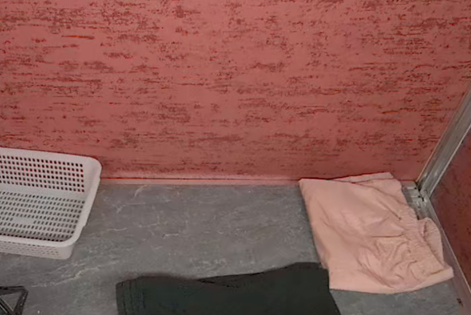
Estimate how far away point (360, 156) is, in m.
1.208
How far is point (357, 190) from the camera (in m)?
1.167
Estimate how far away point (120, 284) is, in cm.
94.6
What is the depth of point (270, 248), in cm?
111.5
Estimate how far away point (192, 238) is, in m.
1.130
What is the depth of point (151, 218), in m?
1.158
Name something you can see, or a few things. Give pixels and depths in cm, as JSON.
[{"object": "white plastic basket", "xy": [30, 202], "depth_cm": 118.8}, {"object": "pink shorts", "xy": [369, 238], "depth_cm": 110.2}]
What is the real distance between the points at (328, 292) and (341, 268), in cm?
6.1
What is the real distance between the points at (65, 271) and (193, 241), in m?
0.293
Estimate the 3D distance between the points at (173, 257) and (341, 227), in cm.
38.8
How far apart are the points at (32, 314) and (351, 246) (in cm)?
69.3
